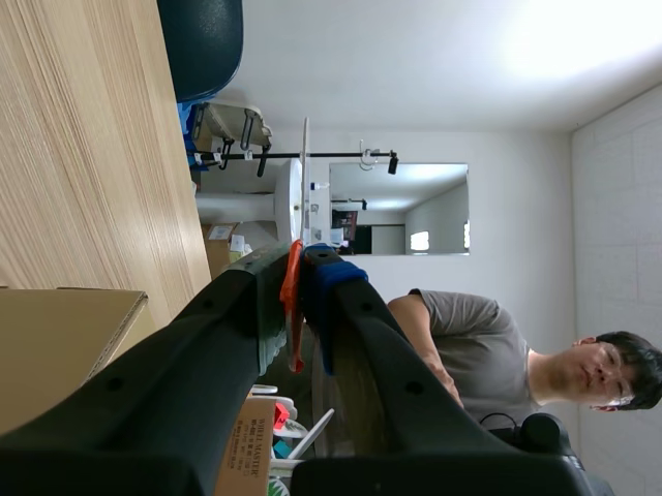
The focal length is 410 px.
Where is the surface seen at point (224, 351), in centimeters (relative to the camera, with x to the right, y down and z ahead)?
(-2.4, 2.3, 8.5)

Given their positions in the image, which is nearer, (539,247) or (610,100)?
(610,100)

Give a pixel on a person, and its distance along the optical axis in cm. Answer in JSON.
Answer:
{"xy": [487, 341], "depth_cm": 96.2}

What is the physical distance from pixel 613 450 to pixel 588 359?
5.882 feet

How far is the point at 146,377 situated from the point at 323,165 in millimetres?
2527

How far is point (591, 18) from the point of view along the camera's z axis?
1391 mm

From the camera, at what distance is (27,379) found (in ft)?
0.428

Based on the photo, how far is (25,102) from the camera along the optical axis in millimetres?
235

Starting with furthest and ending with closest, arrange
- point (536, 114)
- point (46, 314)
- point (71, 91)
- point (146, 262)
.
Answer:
point (536, 114) → point (146, 262) → point (71, 91) → point (46, 314)

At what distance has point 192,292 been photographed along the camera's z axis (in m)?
0.529

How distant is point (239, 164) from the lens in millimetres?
2362

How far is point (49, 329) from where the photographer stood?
150 mm

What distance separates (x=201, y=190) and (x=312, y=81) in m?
0.953

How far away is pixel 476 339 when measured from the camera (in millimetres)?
965

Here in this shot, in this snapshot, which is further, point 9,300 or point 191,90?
point 191,90

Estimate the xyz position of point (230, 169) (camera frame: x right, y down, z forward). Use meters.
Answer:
(-0.626, -0.442, 2.362)

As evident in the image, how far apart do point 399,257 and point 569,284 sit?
1.050 m

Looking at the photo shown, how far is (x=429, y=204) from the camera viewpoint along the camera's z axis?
8.754 feet
